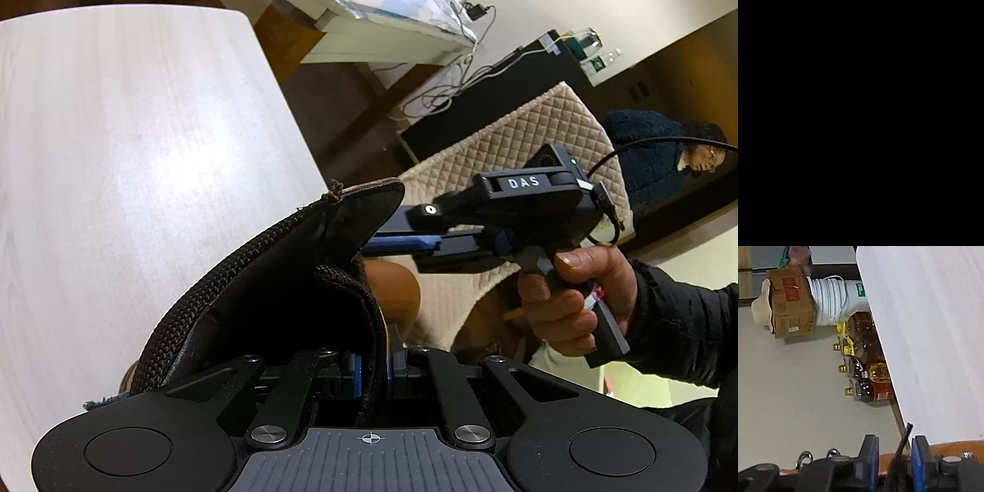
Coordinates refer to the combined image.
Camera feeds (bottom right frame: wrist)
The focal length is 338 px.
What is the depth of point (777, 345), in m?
2.18
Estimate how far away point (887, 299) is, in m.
0.50
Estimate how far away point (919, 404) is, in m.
0.44
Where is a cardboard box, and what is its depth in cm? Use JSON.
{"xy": [792, 305], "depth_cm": 201.4}
